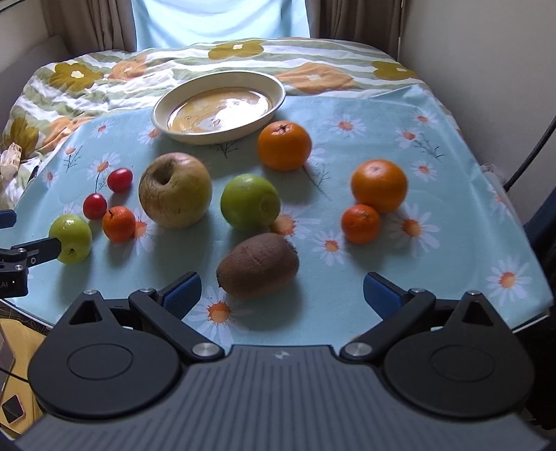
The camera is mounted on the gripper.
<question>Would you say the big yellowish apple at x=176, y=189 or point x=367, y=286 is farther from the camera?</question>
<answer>big yellowish apple at x=176, y=189</answer>
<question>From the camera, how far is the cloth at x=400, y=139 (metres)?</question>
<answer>0.335</answer>
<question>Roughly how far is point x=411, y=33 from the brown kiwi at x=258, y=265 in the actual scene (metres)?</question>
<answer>1.483</answer>
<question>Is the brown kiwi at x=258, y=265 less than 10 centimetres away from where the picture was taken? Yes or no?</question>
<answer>no</answer>
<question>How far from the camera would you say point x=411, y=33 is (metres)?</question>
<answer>1.005</answer>
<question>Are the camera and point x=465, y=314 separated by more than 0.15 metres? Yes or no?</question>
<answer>no</answer>
